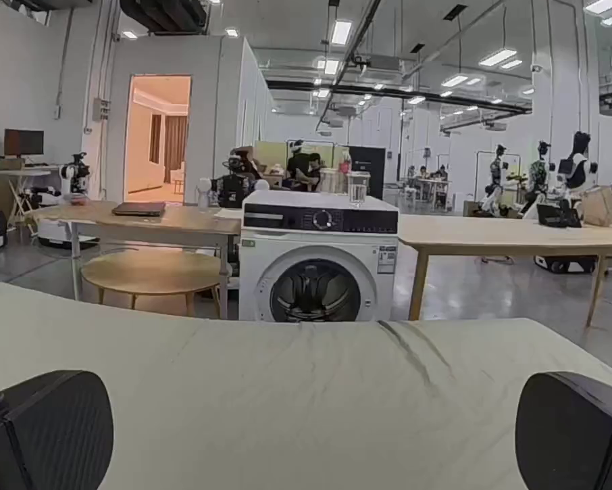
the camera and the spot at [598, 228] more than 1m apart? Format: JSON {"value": true}
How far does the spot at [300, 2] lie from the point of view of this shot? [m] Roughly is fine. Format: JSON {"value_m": 7.8}
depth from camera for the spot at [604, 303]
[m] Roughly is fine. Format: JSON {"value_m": 2.6}
